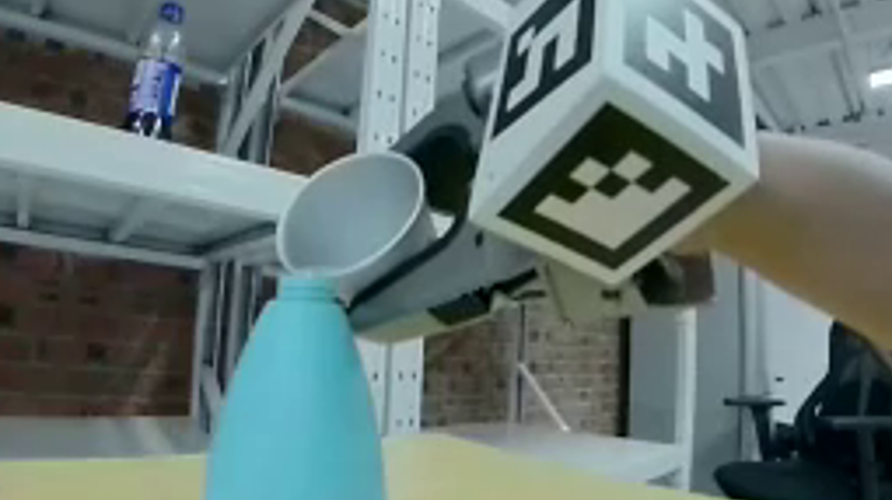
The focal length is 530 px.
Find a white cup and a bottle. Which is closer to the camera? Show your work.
White cup: at (358, 218), depth ≈ 28.0 cm
Bottle: at (155, 82), depth ≈ 59.0 cm
Comparison: 28.0 < 59.0
Answer: white cup
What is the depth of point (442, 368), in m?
1.619
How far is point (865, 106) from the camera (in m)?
3.649
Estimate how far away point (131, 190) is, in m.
0.482
